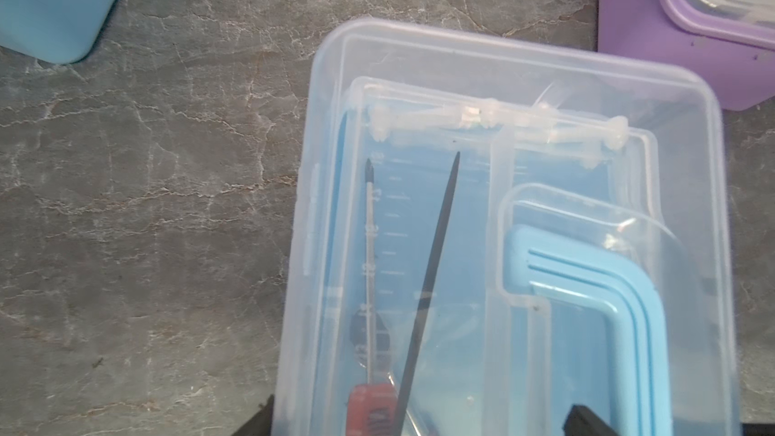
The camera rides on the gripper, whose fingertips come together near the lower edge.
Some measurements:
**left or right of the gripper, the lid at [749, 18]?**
Right, that's it.

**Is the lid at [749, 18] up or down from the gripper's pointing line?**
Move up.

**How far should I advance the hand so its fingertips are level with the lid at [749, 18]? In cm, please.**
About 15.0 centimetres, forward only.

